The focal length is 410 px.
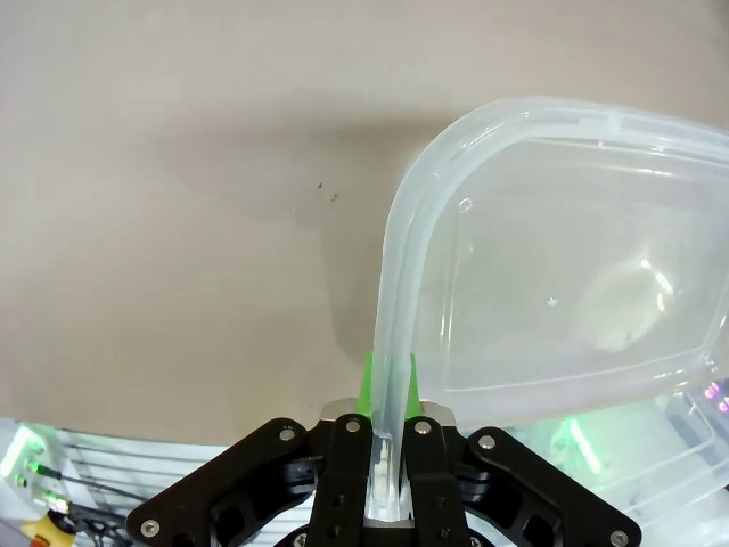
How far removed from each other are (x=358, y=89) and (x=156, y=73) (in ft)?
0.318

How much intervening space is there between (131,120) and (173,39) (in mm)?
43

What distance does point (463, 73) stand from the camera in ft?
0.644

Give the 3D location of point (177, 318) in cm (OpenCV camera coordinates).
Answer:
(-9.0, 1.8, 19.5)

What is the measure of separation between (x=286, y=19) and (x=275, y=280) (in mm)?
129

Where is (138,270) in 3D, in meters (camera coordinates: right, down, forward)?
(-0.106, -0.006, 0.183)

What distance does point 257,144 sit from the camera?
182mm

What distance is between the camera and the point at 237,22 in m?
0.161

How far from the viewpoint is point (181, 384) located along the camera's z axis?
20.6 cm

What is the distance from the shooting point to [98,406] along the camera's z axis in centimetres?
19.7

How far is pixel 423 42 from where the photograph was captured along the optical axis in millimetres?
186

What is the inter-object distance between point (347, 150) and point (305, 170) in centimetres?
2.3

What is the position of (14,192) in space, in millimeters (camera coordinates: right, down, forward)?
(-171, -45, 153)

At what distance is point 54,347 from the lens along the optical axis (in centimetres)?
18.1

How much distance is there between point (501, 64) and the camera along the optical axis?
200 millimetres

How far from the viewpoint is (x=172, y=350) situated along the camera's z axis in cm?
19.9

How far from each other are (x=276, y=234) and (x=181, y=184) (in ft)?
0.170

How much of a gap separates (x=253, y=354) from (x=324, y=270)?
5.9 centimetres
